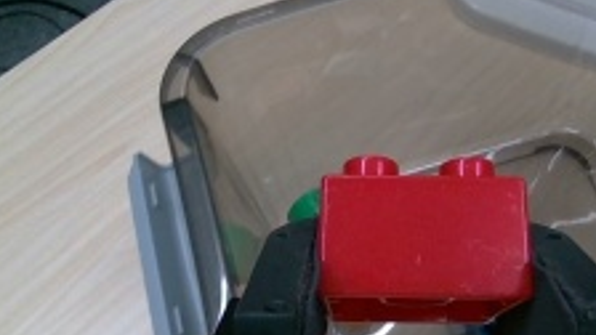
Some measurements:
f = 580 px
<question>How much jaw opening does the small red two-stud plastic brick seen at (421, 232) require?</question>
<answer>approx. 0.033 m</answer>
